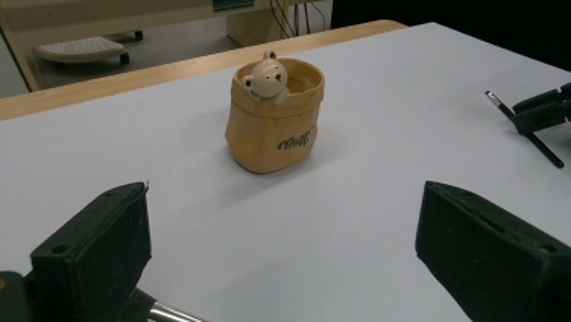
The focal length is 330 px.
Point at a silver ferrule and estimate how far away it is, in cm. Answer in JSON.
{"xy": [167, 318], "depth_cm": 19.6}
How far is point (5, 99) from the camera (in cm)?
42.0
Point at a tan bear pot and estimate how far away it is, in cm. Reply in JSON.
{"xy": [272, 129], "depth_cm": 26.8}
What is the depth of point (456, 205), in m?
0.08
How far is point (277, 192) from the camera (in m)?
0.29
